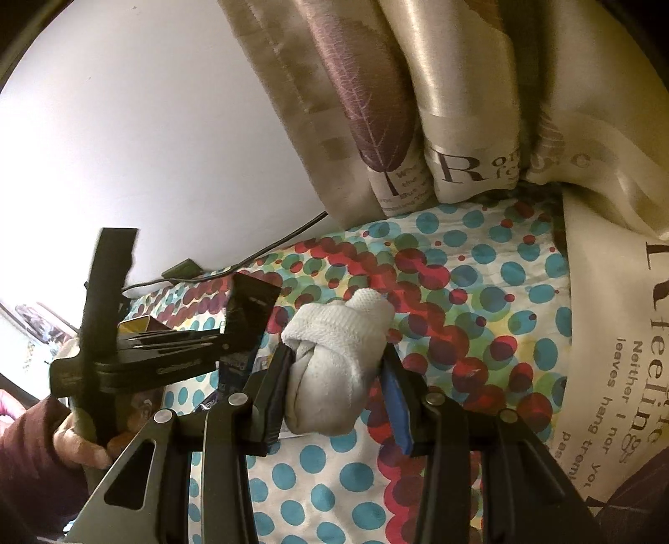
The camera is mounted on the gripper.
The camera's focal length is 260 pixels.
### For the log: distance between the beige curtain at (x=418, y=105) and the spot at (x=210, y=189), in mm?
Estimated: 246 mm.

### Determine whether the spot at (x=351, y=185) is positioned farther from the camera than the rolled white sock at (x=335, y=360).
yes

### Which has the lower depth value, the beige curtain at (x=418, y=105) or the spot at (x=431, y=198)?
The beige curtain at (x=418, y=105) is nearer the lens.

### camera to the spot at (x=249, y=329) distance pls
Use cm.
The camera is 21.5 cm from the spot at (x=249, y=329).

